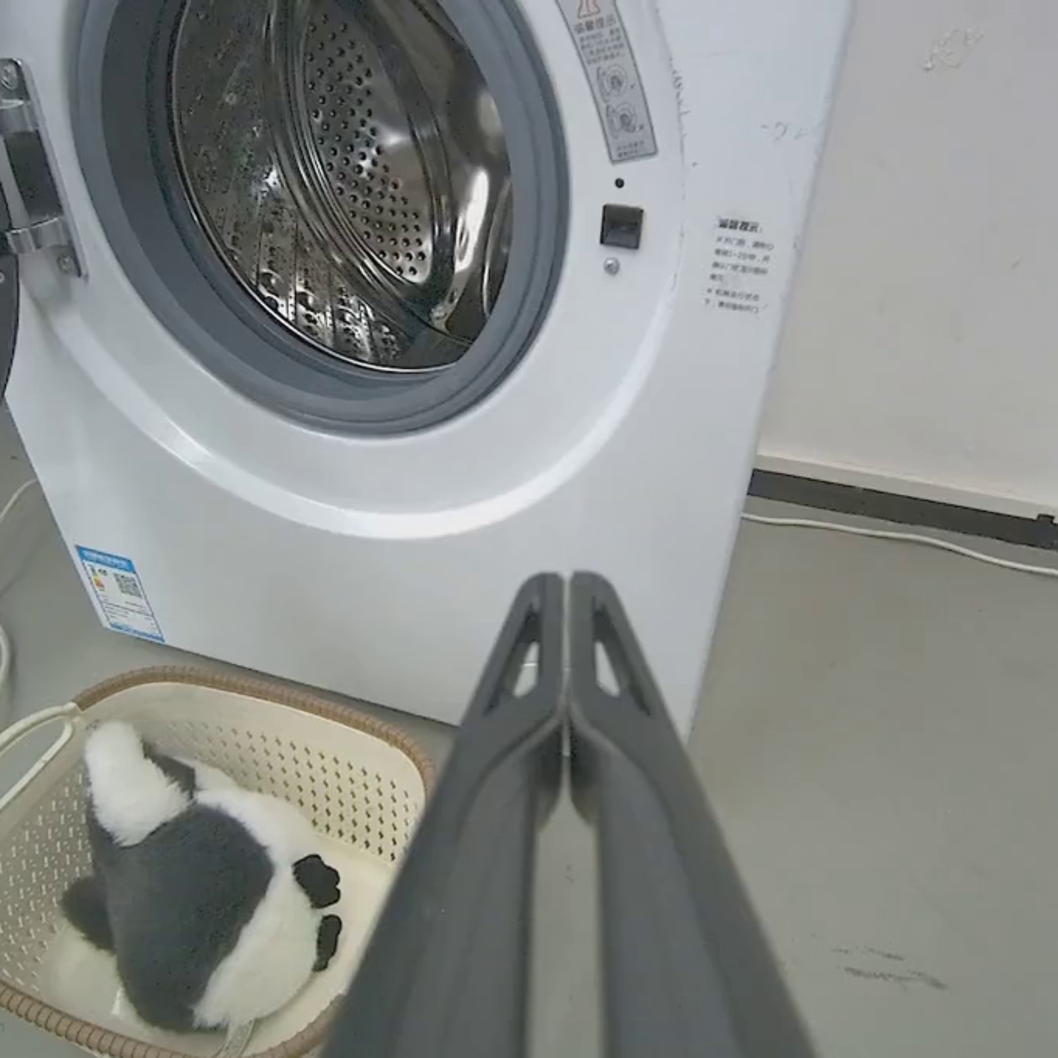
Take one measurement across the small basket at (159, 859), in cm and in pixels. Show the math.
Real size ≈ 25.3 cm
Endpoints: (79, 1046), (239, 676)
Size in pixels = sqrt((239 - 79)^2 + (1046 - 676)^2) = 403 px
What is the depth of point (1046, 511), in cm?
95.4
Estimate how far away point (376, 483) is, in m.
0.575
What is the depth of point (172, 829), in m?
0.507
